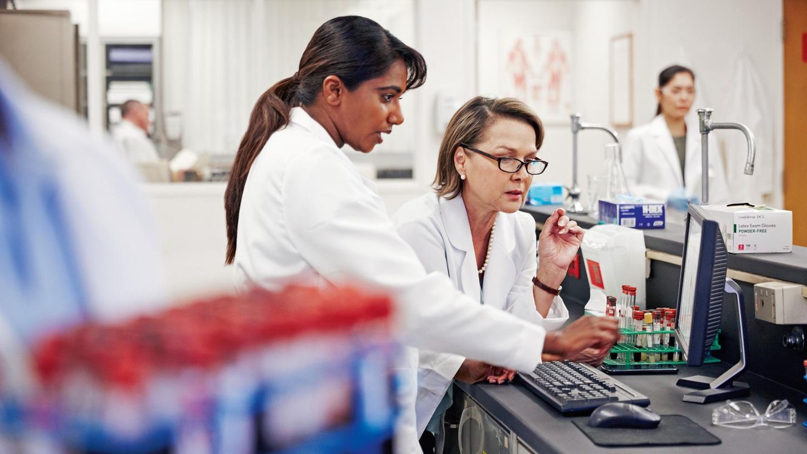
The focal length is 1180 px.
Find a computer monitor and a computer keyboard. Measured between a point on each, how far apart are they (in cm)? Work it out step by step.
Computer monitor: pixel (706, 308), depth ≈ 232.9 cm
Computer keyboard: pixel (578, 387), depth ≈ 242.3 cm
Gap across the image ≈ 29.3 cm
Depth gap = 242.3 - 232.9 = 9.4 cm
Total distance = √(gap across the image² + depth gap²) = √(29.3² + 9.4²) = 30.8 cm
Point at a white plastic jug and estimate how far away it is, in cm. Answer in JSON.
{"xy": [613, 264], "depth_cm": 317.2}
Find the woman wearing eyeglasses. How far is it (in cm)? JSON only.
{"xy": [488, 234], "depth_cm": 303.4}
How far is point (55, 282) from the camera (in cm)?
135.1
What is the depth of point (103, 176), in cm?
138.1
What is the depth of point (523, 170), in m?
2.885
